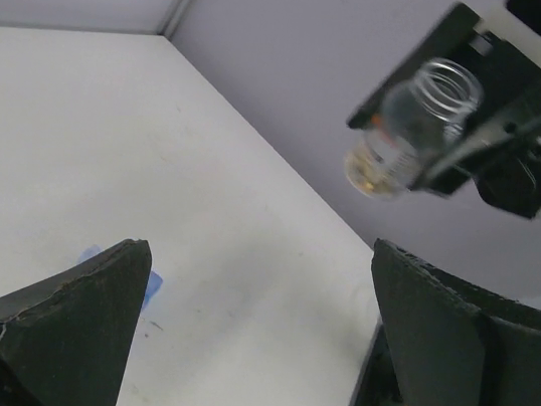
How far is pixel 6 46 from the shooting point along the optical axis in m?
0.524

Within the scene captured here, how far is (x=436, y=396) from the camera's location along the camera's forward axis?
0.305 ft

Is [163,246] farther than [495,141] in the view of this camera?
Yes

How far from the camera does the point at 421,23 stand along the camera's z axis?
2.238 feet

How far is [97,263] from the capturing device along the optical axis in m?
0.110

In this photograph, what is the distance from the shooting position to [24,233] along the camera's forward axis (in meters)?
0.375

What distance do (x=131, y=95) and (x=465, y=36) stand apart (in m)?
0.510

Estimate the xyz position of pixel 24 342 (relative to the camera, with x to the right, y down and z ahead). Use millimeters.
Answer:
(-46, 26, 71)

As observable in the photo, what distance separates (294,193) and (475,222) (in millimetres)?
346

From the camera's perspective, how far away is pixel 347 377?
0.526 meters

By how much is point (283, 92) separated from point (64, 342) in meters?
0.783

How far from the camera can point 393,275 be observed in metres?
0.122

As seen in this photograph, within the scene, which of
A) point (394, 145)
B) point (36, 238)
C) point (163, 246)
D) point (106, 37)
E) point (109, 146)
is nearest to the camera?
point (394, 145)

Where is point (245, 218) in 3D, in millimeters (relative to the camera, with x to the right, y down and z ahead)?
(-38, 24, 610)

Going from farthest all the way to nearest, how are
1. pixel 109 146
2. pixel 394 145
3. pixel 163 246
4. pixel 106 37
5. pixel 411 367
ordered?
pixel 106 37 → pixel 109 146 → pixel 163 246 → pixel 394 145 → pixel 411 367

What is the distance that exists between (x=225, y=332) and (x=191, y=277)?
75 millimetres

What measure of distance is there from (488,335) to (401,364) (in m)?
0.050

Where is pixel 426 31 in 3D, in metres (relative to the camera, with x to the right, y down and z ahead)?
(0.270, -0.297, 0.683)

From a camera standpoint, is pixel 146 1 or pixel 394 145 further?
pixel 146 1

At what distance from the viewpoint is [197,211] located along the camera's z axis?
1.812 ft

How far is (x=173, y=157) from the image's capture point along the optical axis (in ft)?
1.952

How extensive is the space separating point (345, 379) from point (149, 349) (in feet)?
0.895

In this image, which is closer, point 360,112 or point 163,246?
point 360,112
